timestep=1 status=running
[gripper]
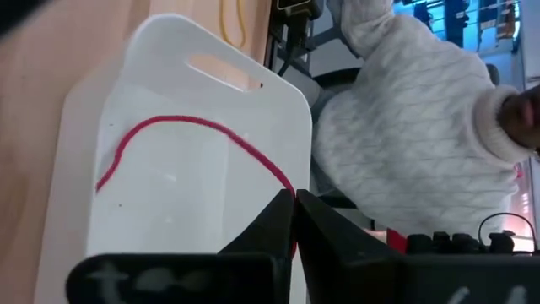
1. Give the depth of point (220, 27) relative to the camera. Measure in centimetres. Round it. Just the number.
24
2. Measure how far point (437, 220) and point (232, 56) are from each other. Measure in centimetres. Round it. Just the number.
76
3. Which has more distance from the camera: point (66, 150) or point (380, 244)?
point (66, 150)
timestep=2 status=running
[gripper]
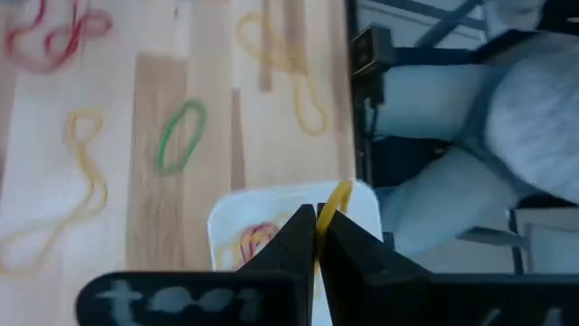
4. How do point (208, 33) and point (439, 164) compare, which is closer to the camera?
point (208, 33)
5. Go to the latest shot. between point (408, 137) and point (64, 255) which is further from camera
point (408, 137)
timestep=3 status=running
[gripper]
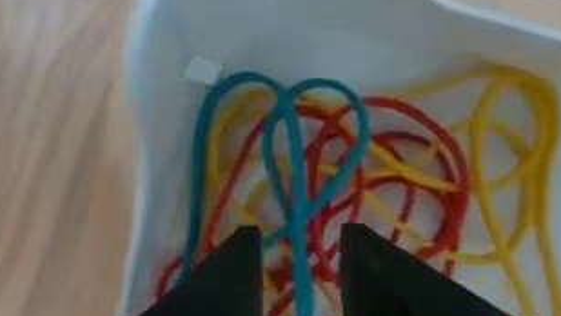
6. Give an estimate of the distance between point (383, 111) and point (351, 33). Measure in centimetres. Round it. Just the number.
2
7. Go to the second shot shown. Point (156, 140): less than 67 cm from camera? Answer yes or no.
Yes.
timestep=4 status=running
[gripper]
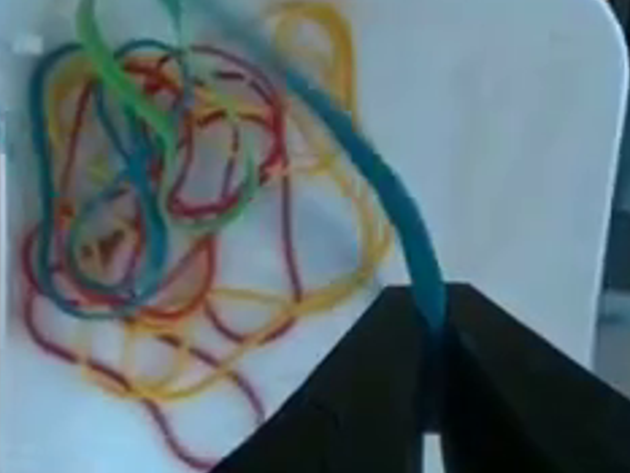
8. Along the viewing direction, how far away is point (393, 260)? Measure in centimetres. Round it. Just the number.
27
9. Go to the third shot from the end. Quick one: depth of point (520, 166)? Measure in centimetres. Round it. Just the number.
64
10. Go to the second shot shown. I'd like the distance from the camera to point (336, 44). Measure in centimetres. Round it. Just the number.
36
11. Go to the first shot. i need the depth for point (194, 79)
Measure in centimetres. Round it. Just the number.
18
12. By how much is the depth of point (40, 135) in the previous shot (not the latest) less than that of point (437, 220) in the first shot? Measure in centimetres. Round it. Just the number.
56
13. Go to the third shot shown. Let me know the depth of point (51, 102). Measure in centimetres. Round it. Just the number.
15
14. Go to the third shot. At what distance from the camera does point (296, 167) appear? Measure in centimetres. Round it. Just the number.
14
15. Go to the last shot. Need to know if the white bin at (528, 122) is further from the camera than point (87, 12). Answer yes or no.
Yes.
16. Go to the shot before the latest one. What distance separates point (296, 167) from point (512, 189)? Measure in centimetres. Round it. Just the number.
6
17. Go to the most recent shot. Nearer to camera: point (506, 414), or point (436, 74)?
point (506, 414)
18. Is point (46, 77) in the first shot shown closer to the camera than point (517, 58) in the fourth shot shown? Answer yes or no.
Yes.
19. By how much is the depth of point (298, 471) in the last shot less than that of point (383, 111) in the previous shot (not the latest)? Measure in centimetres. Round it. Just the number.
8
